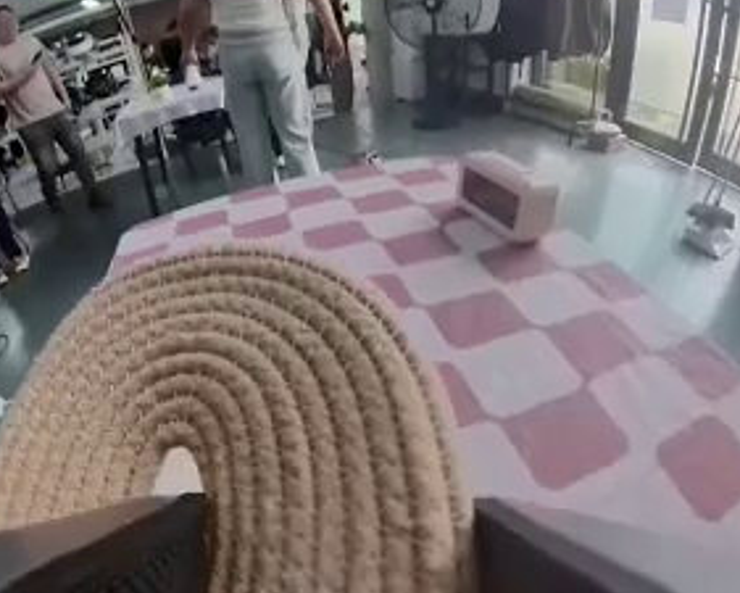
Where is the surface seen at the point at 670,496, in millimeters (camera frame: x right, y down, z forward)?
(198, 128, 209)

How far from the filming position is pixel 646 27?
2318 mm

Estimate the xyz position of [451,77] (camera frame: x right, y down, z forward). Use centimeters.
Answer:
(88.1, -229.1, 385.1)

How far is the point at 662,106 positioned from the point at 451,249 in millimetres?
3290

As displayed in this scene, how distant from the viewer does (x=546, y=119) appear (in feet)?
10.995

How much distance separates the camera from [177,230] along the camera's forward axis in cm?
53.6

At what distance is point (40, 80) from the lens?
2.095m

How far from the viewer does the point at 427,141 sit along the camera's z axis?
315.8cm

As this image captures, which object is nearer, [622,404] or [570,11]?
[622,404]

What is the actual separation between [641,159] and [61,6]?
28.535ft

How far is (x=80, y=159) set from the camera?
2.605 metres

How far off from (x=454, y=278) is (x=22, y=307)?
8.136ft

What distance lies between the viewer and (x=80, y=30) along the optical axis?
2832 millimetres

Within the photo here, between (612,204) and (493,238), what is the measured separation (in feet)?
6.950

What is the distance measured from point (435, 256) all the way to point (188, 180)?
317.7cm

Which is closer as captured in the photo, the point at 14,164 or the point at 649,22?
the point at 649,22

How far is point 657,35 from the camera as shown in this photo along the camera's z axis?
227.6 cm

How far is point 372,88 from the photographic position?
16.596 feet

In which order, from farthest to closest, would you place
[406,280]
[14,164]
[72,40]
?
1. [14,164]
2. [72,40]
3. [406,280]

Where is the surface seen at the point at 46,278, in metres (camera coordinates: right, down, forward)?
(-2.016, -0.129, 2.007)

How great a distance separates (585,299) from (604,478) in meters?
0.186

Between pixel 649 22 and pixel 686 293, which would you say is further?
pixel 649 22

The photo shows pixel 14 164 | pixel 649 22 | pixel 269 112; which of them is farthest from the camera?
pixel 14 164
